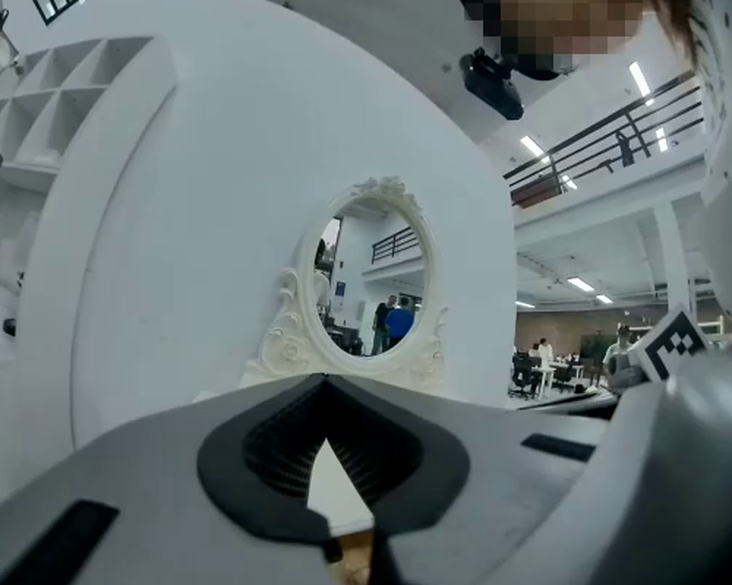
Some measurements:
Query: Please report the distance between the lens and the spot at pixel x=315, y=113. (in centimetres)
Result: The camera is 72.7 cm from the spot at pixel x=315, y=113.
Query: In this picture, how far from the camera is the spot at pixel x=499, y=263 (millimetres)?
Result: Roughly 1117 mm from the viewpoint.
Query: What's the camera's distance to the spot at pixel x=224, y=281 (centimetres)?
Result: Roughly 58.7 cm from the viewpoint.
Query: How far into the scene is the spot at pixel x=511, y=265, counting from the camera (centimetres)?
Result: Roughly 116.7 cm from the viewpoint.
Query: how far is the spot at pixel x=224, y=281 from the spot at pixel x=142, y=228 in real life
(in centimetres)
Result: 34.6 cm
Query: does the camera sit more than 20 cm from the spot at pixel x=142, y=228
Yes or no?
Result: Yes.
